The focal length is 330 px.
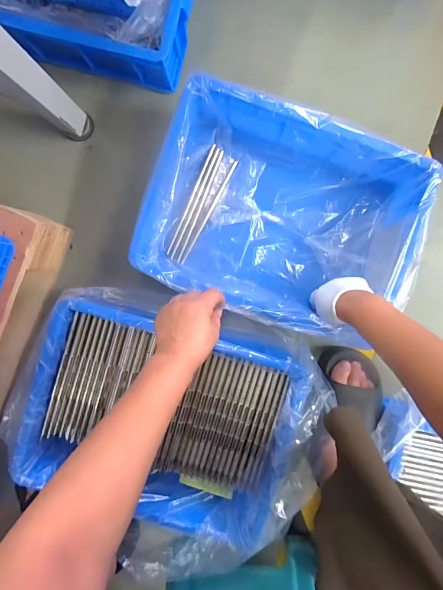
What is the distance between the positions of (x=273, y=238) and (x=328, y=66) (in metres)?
0.299

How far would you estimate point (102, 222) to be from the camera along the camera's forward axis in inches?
24.22

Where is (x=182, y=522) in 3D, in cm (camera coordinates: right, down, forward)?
(-6.1, 35.7, 54.4)

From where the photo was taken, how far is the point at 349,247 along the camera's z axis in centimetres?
59.8

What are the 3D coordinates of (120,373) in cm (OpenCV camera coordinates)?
(-16.2, 12.5, 54.6)

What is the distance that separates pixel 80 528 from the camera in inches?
10.69

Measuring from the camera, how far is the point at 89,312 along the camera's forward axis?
52.4 centimetres

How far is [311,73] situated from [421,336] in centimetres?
46.0

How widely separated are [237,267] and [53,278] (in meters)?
0.339

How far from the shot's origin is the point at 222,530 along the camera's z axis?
1.759 ft

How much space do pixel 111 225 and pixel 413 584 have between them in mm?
600

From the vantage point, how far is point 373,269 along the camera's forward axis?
586mm

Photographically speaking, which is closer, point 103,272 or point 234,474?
point 234,474

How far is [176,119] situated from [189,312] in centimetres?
28.6

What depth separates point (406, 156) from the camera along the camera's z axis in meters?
0.487

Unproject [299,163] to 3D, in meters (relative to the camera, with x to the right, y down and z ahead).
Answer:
(0.135, -0.227, 0.558)

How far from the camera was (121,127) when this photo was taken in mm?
592

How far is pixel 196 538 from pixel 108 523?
0.924ft

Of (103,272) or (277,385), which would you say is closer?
(277,385)

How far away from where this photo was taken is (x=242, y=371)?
0.538 metres

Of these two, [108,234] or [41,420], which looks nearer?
[41,420]
